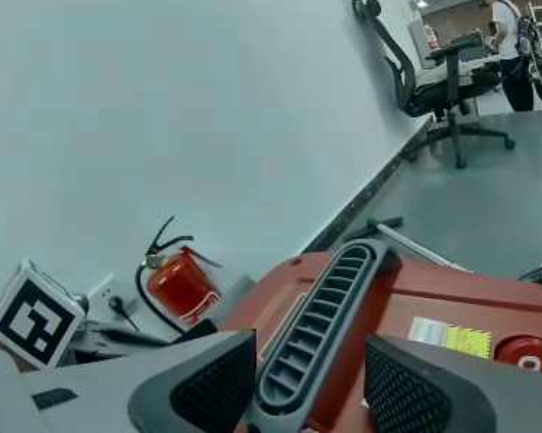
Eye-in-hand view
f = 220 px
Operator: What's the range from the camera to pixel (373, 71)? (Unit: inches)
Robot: 44.0 in
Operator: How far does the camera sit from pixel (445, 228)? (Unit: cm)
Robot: 66.7 cm
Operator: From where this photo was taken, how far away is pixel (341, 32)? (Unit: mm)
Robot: 943 mm
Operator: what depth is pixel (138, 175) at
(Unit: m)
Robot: 0.538 m
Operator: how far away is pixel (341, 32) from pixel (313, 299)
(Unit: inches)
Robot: 54.1 in
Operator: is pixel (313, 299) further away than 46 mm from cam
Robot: Yes
